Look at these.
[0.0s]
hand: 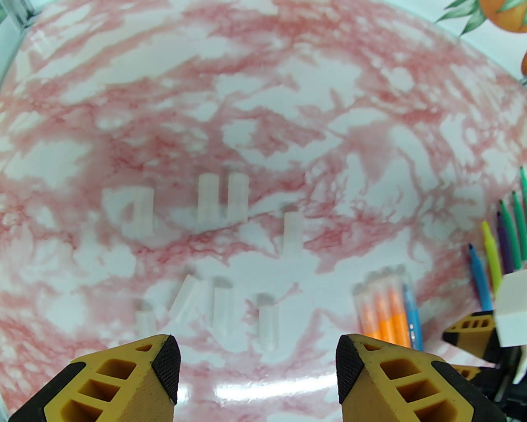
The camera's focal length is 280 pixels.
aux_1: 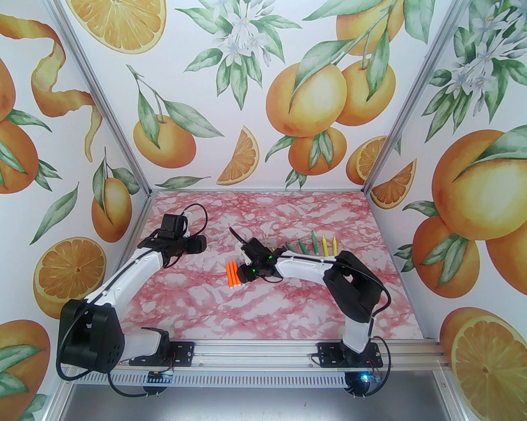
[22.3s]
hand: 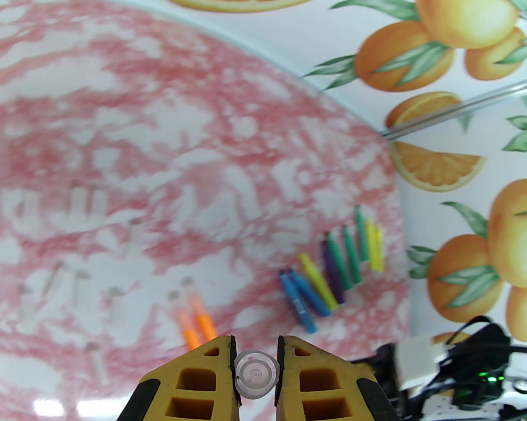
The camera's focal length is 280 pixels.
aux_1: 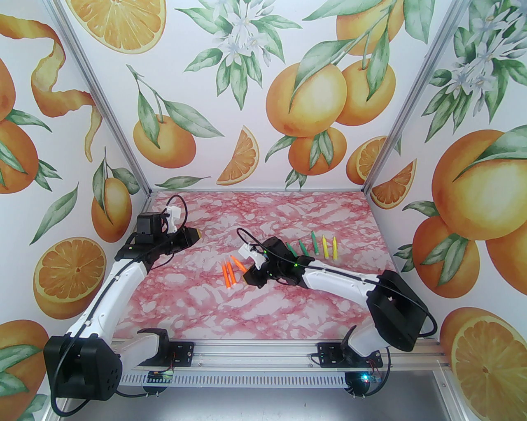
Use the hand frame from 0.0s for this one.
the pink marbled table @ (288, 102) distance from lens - 23.9 cm
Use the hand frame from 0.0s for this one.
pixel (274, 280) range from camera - 21.3 cm
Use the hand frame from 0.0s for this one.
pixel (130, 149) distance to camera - 21.1 cm
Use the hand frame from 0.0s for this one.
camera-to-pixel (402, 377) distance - 6.5 cm
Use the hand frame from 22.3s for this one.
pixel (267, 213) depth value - 39.2 cm
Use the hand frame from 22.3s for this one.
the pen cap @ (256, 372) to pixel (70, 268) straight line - 22.5 cm
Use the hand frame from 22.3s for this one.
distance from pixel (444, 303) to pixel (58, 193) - 92.6 cm
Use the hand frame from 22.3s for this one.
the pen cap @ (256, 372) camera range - 6.8 cm
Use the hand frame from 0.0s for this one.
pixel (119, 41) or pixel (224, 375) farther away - pixel (119, 41)
